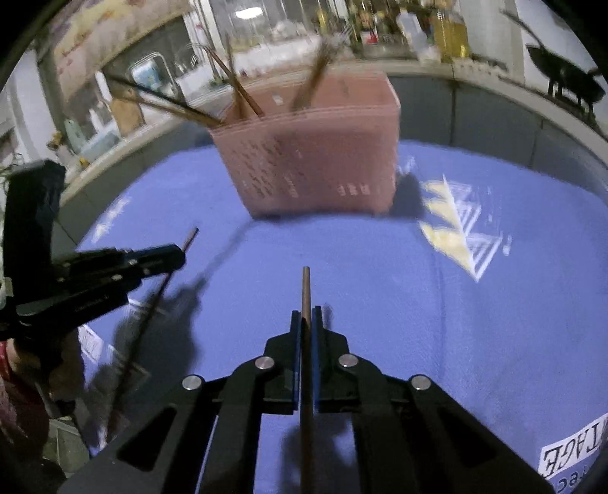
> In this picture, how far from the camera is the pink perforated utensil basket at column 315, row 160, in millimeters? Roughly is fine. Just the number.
184
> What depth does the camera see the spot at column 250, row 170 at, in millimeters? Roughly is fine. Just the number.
201
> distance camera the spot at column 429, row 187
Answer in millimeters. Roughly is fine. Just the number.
230
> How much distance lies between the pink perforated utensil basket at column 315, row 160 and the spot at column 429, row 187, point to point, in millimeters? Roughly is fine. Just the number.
140
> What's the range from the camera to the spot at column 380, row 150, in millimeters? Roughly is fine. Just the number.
167
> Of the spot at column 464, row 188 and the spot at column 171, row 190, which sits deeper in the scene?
spot at column 171, row 190
